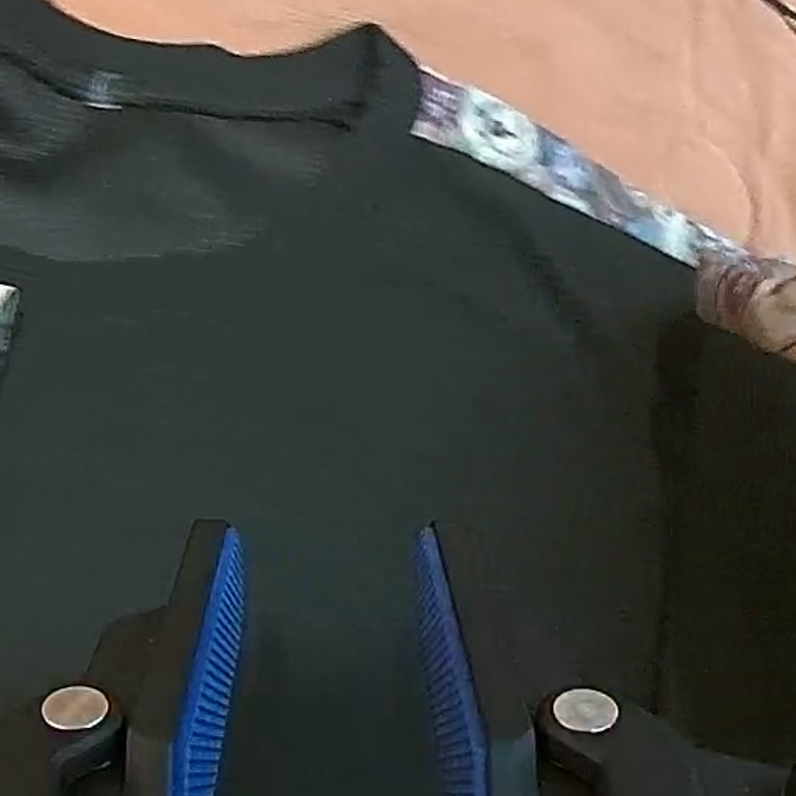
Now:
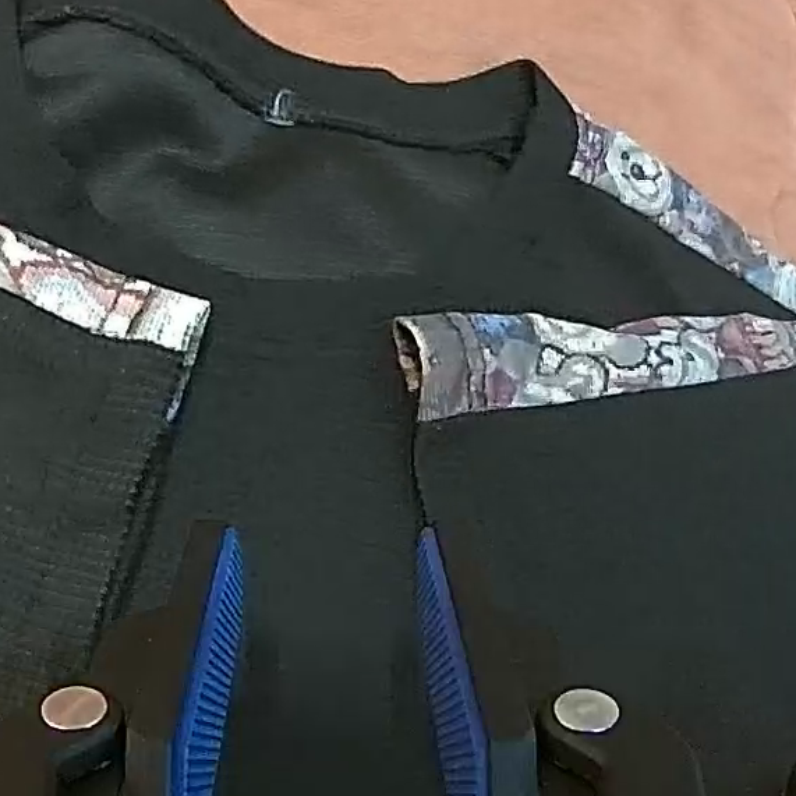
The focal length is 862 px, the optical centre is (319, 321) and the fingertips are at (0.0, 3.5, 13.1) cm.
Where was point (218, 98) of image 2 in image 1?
[34, 88]
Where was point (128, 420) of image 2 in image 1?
out of view
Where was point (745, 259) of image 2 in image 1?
[625, 212]
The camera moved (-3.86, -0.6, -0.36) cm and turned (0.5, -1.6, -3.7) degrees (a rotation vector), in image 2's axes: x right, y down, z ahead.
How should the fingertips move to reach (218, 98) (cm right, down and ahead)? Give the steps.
Same point in image 1: (34, 88)
Lens distortion: too large to triangulate
Estimated depth ≈ 21.9 cm
Right of the camera = (x - centre x) * depth / focal length = (218 - 319) * 21.9 / 862 = -2.6 cm
Down from the camera = (y - centre y) * depth / focal length = (98 - 321) * 21.9 / 862 = -5.7 cm
From the fingertips = (right, down, depth) - fingertips = (-2.6, -5.7, 21.9) - (0.0, 3.5, 13.1) = (-2.6, -9.2, 8.8) cm
Would closing now pinch that exact spot? no
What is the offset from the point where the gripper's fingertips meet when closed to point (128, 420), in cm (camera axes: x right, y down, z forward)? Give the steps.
Same point in image 1: out of view, so can't triangulate
Estimated depth ≈ 17.6 cm
Right of the camera = (x - centre x) * depth / focal length = (128 - 319) * 17.6 / 862 = -3.9 cm
Down from the camera = (y - centre y) * depth / focal length = (420 - 321) * 17.6 / 862 = 2.0 cm
From the fingertips = (right, down, depth) - fingertips = (-3.9, 2.0, 17.6) - (0.0, 3.5, 13.1) = (-3.9, -1.5, 4.5) cm
Would closing now pinch that exact spot? no
